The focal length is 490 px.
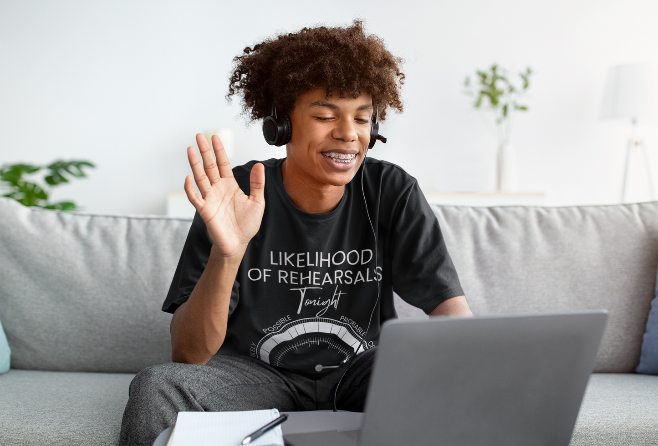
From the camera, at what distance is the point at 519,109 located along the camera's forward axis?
315 centimetres

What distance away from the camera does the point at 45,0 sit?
10.2 feet

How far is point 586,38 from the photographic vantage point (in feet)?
10.8

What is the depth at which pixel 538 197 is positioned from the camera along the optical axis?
2.93 metres

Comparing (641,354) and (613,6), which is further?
(613,6)

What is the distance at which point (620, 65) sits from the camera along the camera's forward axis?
9.50 ft

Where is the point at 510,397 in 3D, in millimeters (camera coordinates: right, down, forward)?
(223, 214, 597)

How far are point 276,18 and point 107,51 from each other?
1.12 meters

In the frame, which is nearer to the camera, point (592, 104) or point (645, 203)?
point (645, 203)

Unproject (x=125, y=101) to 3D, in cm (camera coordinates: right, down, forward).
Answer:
(-132, -79, 317)

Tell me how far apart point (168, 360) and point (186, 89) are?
2.35 meters

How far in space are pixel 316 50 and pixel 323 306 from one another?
0.56 metres

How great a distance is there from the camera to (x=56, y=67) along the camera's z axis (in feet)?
10.3

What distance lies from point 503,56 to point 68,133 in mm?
2931

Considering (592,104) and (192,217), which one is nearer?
(192,217)

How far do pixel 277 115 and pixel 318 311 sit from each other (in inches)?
17.3

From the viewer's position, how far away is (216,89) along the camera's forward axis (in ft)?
10.6

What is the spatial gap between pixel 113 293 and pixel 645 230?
4.99 ft

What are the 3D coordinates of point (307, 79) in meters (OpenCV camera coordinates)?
(-0.05, -0.30, 1.00)

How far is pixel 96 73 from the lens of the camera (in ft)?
10.3

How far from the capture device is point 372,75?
1.01 metres
